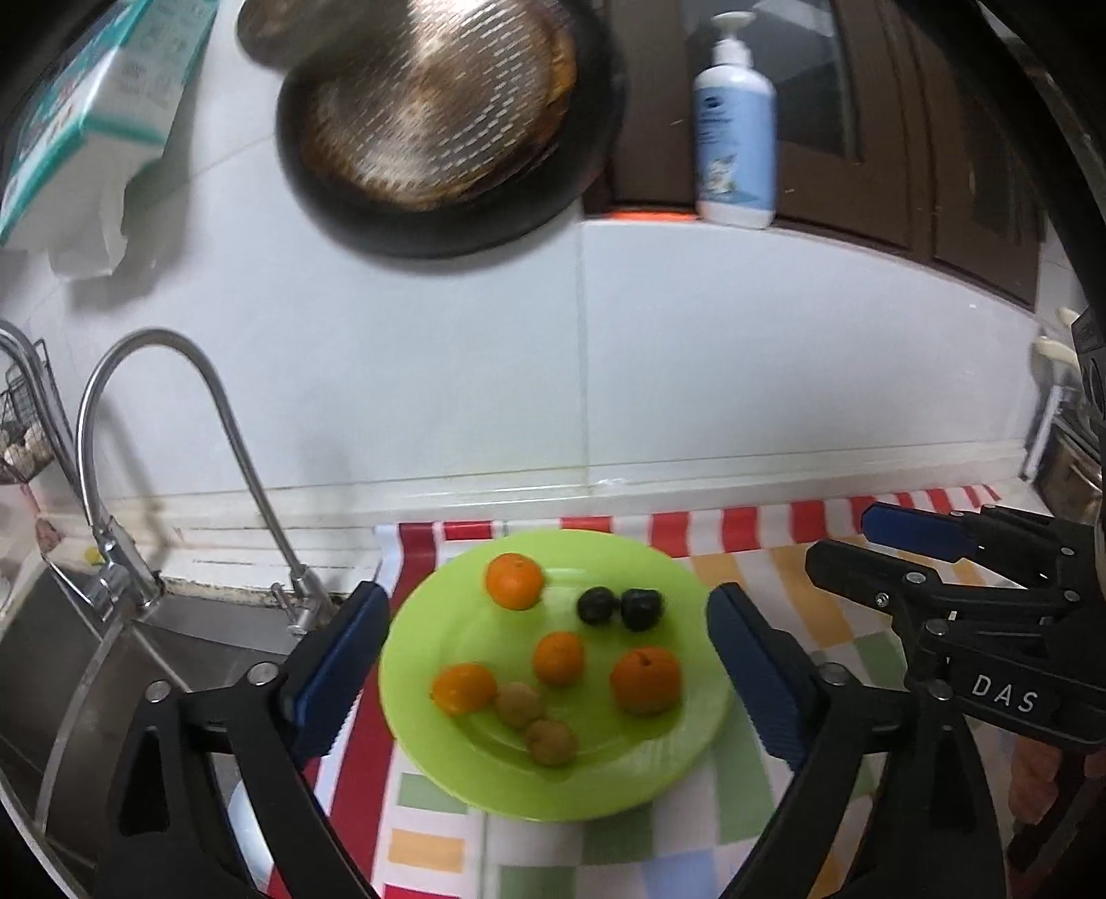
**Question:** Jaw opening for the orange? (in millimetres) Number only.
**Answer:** 41

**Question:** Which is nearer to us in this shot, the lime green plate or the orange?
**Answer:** lime green plate

